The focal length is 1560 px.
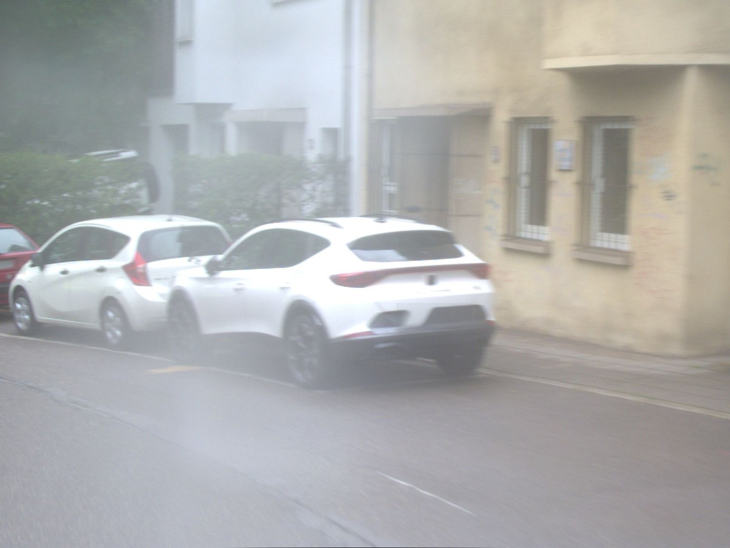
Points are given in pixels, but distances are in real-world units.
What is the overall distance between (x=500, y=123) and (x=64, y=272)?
5.72m

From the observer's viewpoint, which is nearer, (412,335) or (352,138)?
(412,335)

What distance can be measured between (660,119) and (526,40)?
10.1ft

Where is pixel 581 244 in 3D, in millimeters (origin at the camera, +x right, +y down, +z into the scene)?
(2309, -313, 16745)

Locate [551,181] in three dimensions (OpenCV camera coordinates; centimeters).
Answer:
(215, -106, 1806)

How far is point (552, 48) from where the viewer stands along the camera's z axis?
1720 centimetres

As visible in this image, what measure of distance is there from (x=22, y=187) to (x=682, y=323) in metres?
14.2

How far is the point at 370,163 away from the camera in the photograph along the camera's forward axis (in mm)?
22019

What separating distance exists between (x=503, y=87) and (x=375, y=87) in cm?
381

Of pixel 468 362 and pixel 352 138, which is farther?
pixel 352 138

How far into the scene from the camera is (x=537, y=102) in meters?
17.6

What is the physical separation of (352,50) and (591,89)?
264 inches

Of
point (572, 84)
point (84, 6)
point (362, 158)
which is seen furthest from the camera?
point (84, 6)

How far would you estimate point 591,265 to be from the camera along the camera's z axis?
16.5 meters

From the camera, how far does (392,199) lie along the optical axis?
859 inches

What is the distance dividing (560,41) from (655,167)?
1.72 m

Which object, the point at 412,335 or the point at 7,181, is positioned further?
the point at 7,181

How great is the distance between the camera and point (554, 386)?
13.9 meters

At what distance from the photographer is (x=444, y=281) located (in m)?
13.8

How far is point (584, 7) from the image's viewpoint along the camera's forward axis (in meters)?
15.6

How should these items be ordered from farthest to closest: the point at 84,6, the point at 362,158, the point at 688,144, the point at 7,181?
the point at 84,6 > the point at 7,181 > the point at 362,158 > the point at 688,144

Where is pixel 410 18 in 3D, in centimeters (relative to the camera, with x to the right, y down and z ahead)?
(60, -338, 2082)

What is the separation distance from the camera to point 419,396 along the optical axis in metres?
13.4
